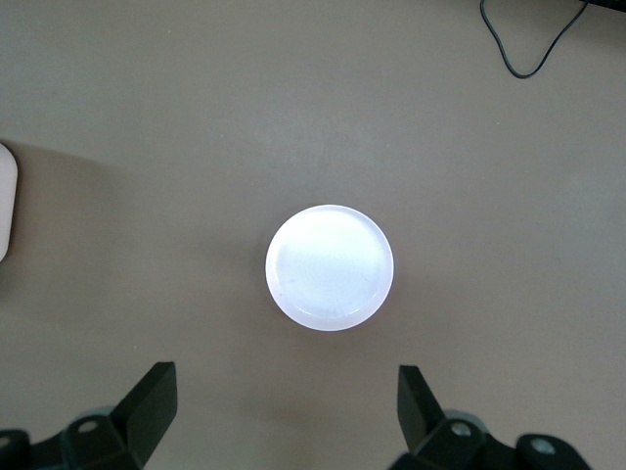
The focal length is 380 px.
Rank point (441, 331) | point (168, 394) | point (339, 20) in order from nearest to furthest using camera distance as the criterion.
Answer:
point (168, 394)
point (339, 20)
point (441, 331)

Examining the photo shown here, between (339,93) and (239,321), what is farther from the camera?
(239,321)

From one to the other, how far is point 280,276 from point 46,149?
15.44 inches

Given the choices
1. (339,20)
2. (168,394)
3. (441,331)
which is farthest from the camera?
(441,331)

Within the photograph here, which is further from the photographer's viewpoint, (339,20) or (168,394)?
(339,20)

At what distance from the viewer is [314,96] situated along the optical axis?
539 mm

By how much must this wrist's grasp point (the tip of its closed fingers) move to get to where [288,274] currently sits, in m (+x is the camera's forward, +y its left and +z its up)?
(0.399, 0.030, 0.003)

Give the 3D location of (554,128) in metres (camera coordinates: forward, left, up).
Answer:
(0.538, -0.342, 0.155)

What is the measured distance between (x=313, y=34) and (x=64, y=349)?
0.604 metres

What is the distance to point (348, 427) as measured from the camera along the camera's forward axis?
1.932 feet

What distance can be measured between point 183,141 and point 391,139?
30.2 cm

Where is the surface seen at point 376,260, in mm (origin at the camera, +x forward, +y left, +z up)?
(557, -89, -36)

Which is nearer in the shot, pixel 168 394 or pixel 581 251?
pixel 168 394

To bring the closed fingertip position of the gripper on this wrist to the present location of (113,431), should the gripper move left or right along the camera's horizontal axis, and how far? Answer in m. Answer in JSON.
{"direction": "left", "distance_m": 0.047}

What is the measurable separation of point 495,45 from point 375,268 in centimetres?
35.8

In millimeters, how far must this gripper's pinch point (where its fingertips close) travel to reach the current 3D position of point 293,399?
465

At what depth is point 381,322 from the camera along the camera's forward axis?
22.51 inches

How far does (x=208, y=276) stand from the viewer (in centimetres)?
57.0

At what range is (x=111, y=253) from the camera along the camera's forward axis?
0.568 metres

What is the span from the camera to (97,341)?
582 millimetres

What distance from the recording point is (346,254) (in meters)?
0.559

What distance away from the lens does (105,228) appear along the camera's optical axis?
0.564 metres

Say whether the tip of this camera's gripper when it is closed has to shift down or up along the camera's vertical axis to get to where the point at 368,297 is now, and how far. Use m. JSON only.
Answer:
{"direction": "down", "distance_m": 0.030}

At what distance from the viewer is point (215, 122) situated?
545 millimetres

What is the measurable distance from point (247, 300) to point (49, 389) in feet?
1.146

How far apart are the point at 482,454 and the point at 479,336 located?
0.525 m

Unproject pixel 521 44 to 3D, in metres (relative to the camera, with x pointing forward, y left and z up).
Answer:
(0.527, -0.290, 0.270)
